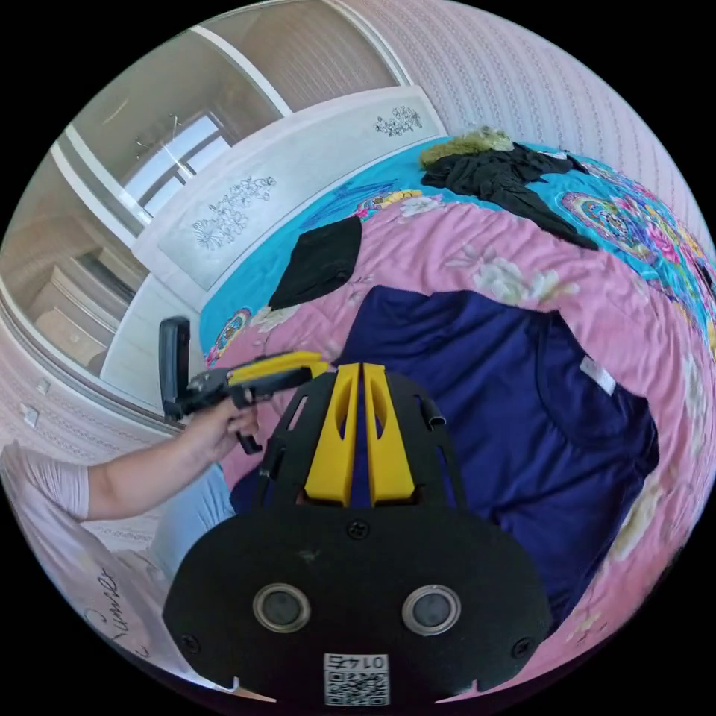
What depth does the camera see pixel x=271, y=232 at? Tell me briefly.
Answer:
Relative to the camera, pixel x=271, y=232 sits at a depth of 30.7 in.
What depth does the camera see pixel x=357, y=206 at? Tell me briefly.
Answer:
Relative to the camera, pixel x=357, y=206 sits at a depth of 24.1 in.
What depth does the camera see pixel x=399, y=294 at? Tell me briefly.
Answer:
Relative to the camera, pixel x=399, y=294 sits at a depth of 12.5 in.
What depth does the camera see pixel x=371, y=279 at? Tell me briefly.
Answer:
Relative to the camera, pixel x=371, y=279 sits at a depth of 14.5 in.
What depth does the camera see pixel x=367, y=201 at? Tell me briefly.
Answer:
Relative to the camera, pixel x=367, y=201 sits at a depth of 24.1 in.
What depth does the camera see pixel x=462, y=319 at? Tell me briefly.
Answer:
Relative to the camera, pixel x=462, y=319 sits at a depth of 9.7 in.
